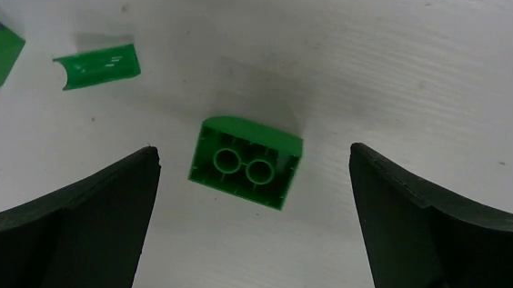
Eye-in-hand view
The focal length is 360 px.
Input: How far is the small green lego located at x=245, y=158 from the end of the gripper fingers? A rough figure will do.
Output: 0.02 m.
